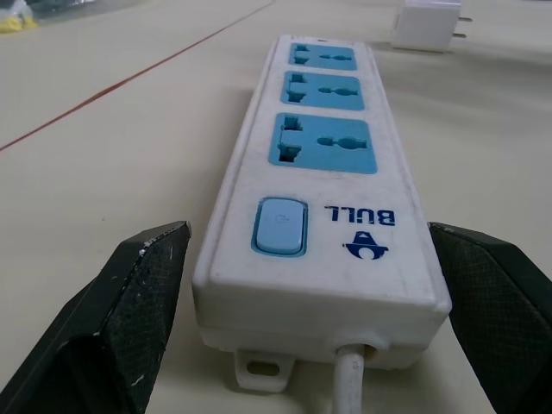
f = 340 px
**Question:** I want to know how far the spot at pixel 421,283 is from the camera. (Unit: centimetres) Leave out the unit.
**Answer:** 7.2

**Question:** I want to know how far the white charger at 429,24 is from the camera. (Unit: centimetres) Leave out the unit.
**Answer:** 27.7

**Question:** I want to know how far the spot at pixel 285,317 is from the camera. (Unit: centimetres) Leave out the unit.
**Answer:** 7.4

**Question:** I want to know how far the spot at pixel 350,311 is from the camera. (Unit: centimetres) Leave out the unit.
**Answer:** 7.2

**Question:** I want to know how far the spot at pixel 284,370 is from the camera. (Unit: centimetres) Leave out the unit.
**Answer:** 8.3

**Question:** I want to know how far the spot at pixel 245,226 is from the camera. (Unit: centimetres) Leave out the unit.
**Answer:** 8.2

